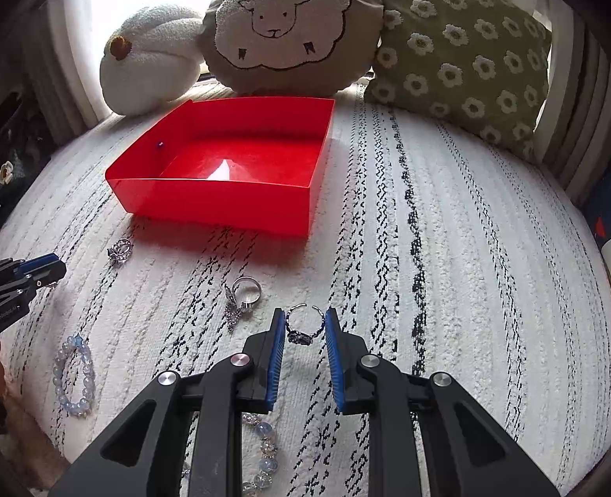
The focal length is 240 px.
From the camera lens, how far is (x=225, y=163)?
0.836 feet

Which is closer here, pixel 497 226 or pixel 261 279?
pixel 261 279

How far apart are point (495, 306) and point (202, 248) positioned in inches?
9.93

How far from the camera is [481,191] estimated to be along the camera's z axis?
23.8cm

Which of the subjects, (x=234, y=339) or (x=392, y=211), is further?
(x=392, y=211)

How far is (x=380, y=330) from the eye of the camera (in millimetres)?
147

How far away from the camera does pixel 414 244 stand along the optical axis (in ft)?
0.620

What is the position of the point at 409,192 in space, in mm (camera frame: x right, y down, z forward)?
(107, -58, 228)

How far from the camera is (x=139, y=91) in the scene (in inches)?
14.02

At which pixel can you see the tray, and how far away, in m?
(211, 195), 0.165 m

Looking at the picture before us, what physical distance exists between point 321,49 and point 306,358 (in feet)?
1.417

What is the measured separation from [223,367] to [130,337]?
12.9 cm

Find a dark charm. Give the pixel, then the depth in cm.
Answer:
(303, 328), 14.5 cm

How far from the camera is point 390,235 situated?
7.63 inches

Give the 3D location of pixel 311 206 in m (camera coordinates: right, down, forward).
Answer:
(0.004, -0.030, 0.169)

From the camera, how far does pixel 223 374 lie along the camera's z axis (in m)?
0.066

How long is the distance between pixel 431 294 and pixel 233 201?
16.2 cm

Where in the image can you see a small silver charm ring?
(120,250)

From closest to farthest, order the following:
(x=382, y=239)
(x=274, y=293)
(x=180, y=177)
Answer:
(x=274, y=293) → (x=382, y=239) → (x=180, y=177)

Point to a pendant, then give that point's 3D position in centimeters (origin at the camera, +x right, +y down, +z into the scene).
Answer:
(242,295), at (-4.4, 3.3, 16.2)

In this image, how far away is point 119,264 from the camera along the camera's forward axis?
17.7 centimetres
